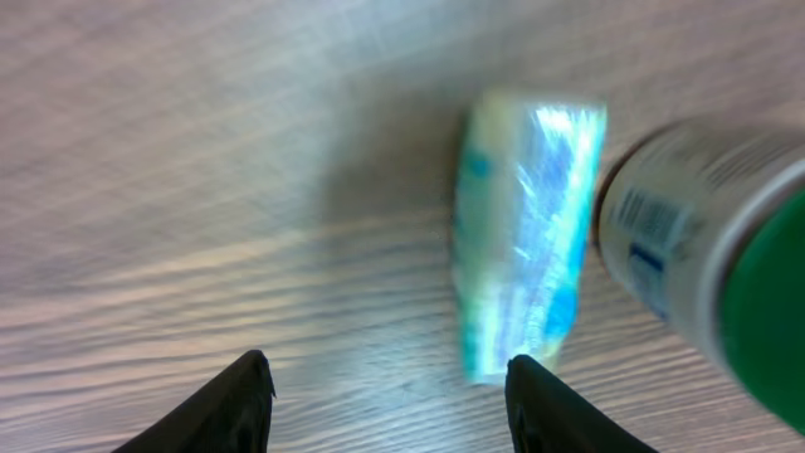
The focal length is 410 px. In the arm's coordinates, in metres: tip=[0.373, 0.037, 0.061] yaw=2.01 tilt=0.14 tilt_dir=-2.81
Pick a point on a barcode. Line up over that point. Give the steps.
Barcode: pixel (649, 215)
Where the gripper would land: (397, 267)
Offset right in the image: about 0.075 m
Offset up in the image: about 0.029 m
Image right, in the arm's axes = (cos(yaw), sin(yaw)) = (cos(2.01), sin(2.01)) = (-0.425, 0.905)
Image up, in the arm's axes = (-sin(yaw), cos(yaw)) = (-0.905, -0.425)
Move = offset right * image right + offset up * image up = 0.075 * (-0.425, 0.905) + 0.029 * (-0.905, -0.425) = (-0.058, 0.056) m
Target = tip + move = (0.373, 0.037) + (-0.058, 0.056) = (0.315, 0.093) m
Distance to move = sqrt((-0.058)^2 + 0.056^2) = 0.081 m
Already lined up (within 0.02 m)? 0.081 >= 0.02, so no
